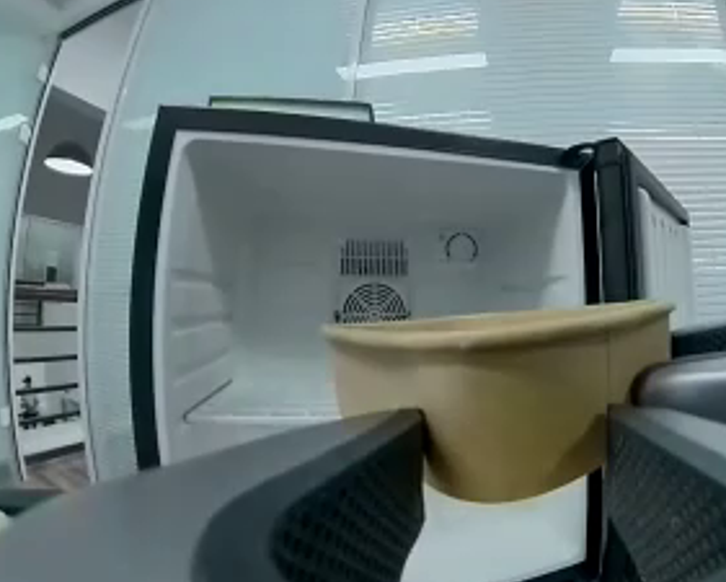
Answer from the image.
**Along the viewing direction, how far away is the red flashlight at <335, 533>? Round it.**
Not in the image.

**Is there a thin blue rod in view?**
No.

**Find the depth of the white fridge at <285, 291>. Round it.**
About 0.54 meters.

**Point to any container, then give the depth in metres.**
<502, 389>, 0.11 meters

